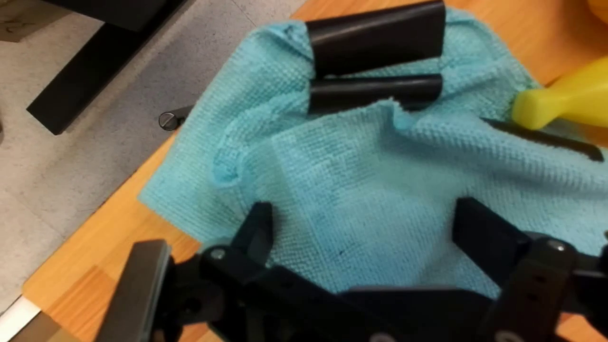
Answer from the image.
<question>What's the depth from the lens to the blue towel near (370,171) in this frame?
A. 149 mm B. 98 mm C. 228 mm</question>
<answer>A</answer>
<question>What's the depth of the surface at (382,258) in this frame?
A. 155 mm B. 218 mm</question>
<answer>A</answer>
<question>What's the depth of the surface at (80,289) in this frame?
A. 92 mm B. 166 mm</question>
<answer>B</answer>
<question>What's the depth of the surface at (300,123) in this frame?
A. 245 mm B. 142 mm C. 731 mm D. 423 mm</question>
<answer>B</answer>
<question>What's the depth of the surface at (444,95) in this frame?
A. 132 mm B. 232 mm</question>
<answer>A</answer>
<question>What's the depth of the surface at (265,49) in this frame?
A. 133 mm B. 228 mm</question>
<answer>A</answer>
